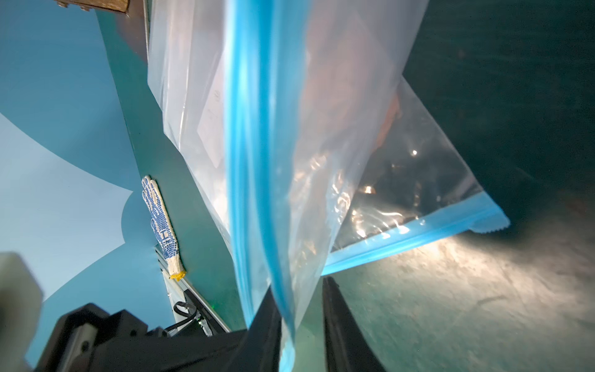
Input: What's the camera depth reading for the dotted work glove at (x=161, y=225)?
Output: 0.482 m
Input: What is the Euclidean distance between the surface at (x=93, y=245) and the dotted work glove at (x=161, y=225)?
Output: 0.229 m
Input: Determine whether the surface at (x=93, y=245) or the surface at (x=152, y=48) is closer to the camera.
Output: the surface at (x=152, y=48)
Input: Figure out the depth difference between the surface at (x=56, y=119) and the closer surface at (x=420, y=264)
Output: 0.339 m
Input: Tell me the distance between the camera and the surface at (x=320, y=334).
Output: 0.189 m
Input: is the surface at (x=182, y=271) further away than 0.3 m from cam
Reply YES or NO.
Output: YES
Input: Please compute the straight-line distance between the surface at (x=420, y=264) and the surface at (x=182, y=271).
Output: 0.496 m
Input: I'd like to know the distance between the surface at (x=460, y=325) and the surface at (x=320, y=334).
Output: 0.120 m
